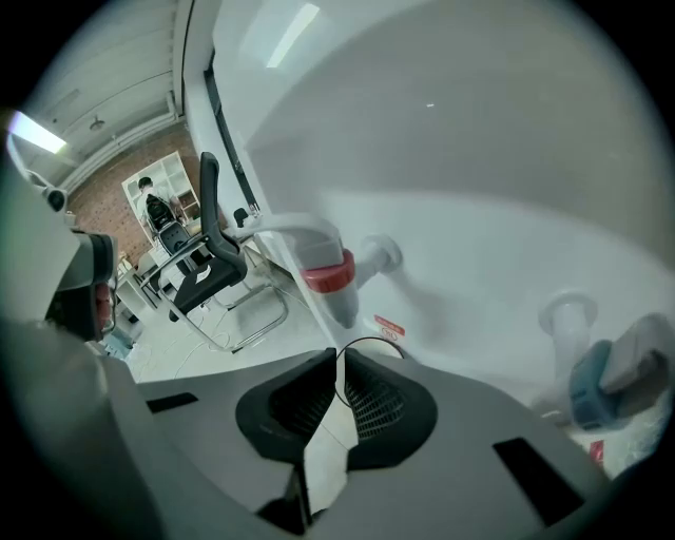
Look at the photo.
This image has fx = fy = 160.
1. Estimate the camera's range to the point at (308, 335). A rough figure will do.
It's 86 centimetres away.
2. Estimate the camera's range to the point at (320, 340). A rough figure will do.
It's 83 centimetres away.
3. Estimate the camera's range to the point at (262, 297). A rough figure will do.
It's 122 centimetres away.
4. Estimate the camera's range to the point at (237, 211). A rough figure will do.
It's 174 centimetres away.
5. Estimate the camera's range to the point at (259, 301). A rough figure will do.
It's 119 centimetres away.
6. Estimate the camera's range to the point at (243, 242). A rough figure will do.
It's 121 centimetres away.
